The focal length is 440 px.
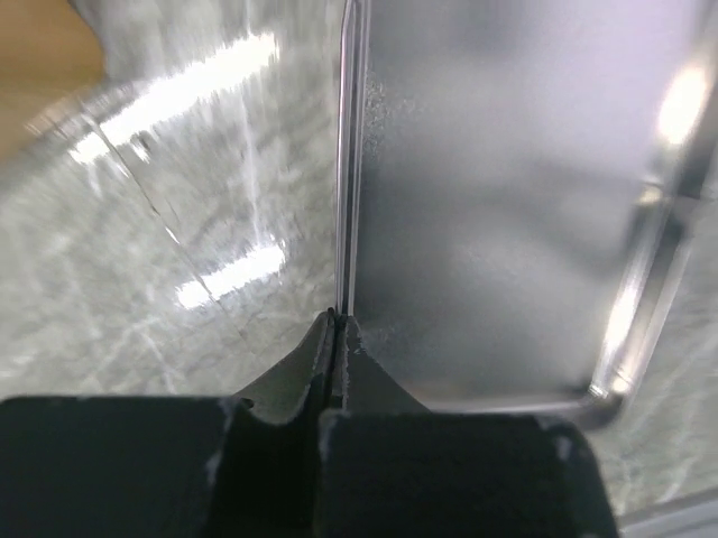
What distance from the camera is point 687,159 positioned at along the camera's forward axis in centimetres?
15.0

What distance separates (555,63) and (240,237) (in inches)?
4.66

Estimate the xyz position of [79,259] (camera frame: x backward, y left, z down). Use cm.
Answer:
(-16.0, 10.3, -0.5)

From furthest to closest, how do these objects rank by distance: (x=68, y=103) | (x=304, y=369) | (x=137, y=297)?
(x=137, y=297) → (x=68, y=103) → (x=304, y=369)

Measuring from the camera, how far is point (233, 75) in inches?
5.34

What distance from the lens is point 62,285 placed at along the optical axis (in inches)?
6.48

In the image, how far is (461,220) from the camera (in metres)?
0.155

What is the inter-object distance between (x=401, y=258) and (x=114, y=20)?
0.116 m

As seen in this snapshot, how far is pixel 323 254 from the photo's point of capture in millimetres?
161

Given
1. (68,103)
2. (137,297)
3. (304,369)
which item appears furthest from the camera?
(137,297)

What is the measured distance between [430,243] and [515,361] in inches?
2.58

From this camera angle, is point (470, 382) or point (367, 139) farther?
point (470, 382)

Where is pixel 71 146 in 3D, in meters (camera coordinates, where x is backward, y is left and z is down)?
(-0.144, 0.095, -0.042)

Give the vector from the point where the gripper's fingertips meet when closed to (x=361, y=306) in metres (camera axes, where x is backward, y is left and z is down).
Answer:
(-0.017, -0.008, -0.005)

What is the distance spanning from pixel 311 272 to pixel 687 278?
0.145 metres

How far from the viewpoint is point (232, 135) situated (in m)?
0.143

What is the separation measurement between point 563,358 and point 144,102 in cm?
18.4

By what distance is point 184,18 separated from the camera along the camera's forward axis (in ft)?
0.422

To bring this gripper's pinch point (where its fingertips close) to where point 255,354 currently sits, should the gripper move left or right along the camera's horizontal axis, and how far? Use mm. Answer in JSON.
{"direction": "left", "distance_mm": 36}

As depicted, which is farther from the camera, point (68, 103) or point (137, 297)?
point (137, 297)

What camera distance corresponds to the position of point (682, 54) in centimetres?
13.6

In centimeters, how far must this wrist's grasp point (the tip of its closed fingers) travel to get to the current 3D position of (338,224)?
3.5

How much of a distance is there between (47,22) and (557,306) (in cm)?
18.6

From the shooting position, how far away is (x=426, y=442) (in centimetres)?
3.2

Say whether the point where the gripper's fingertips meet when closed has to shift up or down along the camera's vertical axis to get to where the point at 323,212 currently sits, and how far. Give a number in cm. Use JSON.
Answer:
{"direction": "up", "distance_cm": 3.9}

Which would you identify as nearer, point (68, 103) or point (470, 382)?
point (68, 103)

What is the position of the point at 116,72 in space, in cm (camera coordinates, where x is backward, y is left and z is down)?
(-13.4, 7.5, -6.2)
